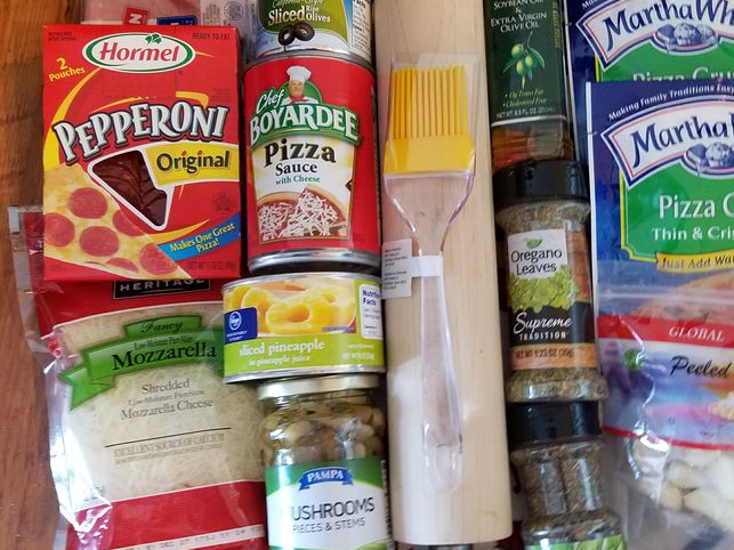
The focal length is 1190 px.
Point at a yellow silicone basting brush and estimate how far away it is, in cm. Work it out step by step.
Position in the image: (430, 215)
Endpoints: (424, 67), (441, 488)
Apparent span = sqrt((441 - 424)^2 + (488 - 67)^2) = 421 px
True span: about 20.5 cm
Depth = focal length * true span / apparent span = 1190 * 20.5 / 421 = 57.9 cm
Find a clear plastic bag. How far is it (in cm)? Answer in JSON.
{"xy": [139, 423], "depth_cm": 59.3}
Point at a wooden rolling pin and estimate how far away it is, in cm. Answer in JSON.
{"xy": [477, 487], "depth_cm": 56.4}
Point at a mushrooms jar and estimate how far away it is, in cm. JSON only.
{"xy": [327, 502], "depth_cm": 55.1}
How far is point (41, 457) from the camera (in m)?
0.622
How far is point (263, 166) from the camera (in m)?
0.578
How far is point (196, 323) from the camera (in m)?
0.604
